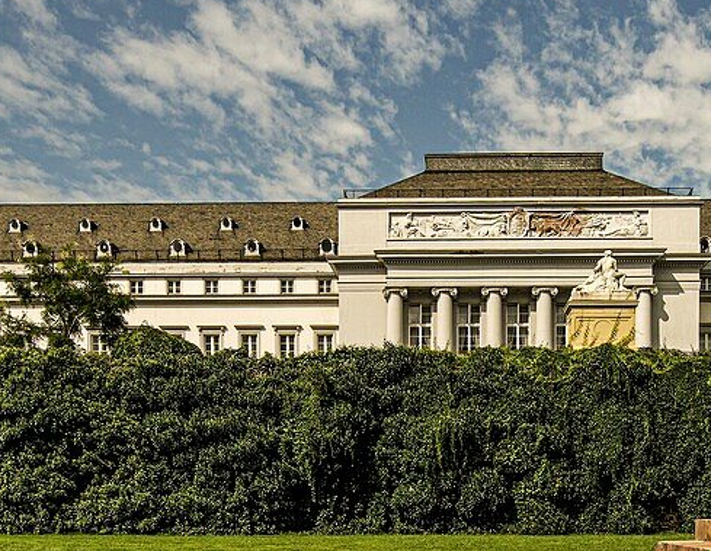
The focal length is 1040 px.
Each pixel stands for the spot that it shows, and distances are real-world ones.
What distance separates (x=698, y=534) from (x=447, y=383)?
13.8 metres

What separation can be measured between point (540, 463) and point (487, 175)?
49665 millimetres

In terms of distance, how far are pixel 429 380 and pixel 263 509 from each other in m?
4.72

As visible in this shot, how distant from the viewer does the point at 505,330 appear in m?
68.5

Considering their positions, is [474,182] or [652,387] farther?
[474,182]

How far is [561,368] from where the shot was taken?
2440 centimetres

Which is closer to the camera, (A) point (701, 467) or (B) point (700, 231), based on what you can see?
(A) point (701, 467)

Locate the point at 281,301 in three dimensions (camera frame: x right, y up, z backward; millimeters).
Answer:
(-5183, -1768, -75418)

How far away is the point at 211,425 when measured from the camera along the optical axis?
24551 mm

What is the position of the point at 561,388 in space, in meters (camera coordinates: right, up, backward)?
(4.77, -2.59, -24.10)

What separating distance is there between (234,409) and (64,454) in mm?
3941

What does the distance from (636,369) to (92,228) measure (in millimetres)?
61463

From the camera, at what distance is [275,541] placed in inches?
836

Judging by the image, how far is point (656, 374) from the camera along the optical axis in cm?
2393

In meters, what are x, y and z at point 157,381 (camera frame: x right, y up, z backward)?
(-4.62, -2.46, -25.37)

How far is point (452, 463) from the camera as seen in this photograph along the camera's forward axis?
78.6 feet

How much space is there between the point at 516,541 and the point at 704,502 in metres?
5.19

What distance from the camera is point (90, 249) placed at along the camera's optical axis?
7751 cm

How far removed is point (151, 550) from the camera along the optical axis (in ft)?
64.1

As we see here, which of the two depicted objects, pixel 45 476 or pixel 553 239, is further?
pixel 553 239

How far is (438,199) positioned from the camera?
223ft
